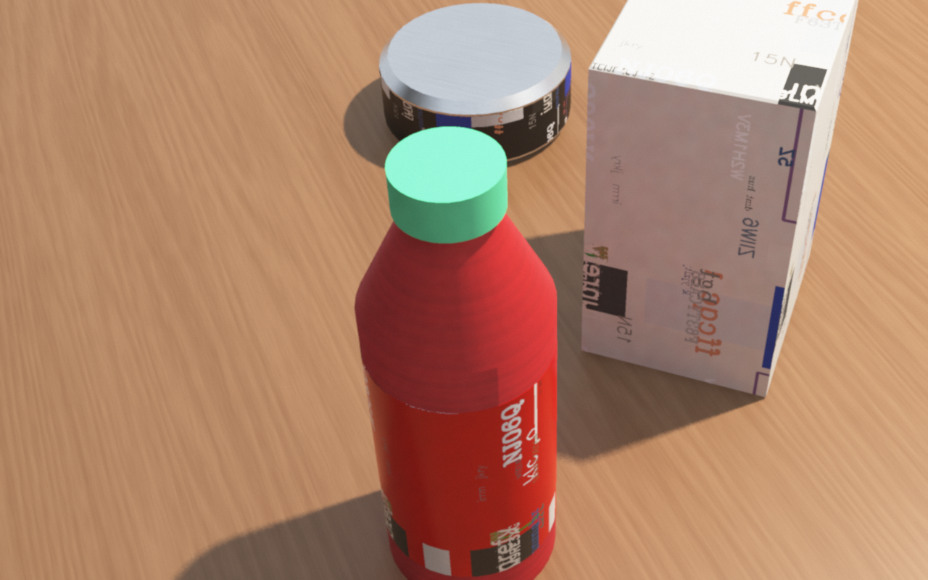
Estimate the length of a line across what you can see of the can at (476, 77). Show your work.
Actual span ≈ 8.5 cm
Edge pixels: (380, 59), (570, 95)
Apparent span = √((570 - 380)² + (95 - 59)²) = 193 px
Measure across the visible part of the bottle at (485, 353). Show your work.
Actual span ≈ 5.3 cm
Edge pixels: (360, 353), (556, 353)
Apparent span = 556 - 360 = 196 px
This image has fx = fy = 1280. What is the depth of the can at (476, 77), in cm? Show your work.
Distance = focal length · actual span / apparent span = 1280 · 8.5 / 193 = 56.4 cm
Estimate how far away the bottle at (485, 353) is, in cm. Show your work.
Distance = focal length · actual span / apparent span = 1280 · 5.3 / 196 = 34.6 cm
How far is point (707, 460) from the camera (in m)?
0.439
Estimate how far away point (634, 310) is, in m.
0.453
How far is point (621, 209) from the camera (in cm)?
42.3
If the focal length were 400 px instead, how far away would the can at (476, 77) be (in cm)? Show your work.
Distance = focal length · actual span / apparent span = 400 · 8.5 / 193 = 17.6 cm
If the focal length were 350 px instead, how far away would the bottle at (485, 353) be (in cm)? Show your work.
Distance = focal length · actual span / apparent span = 350 · 5.3 / 196 = 9.5 cm
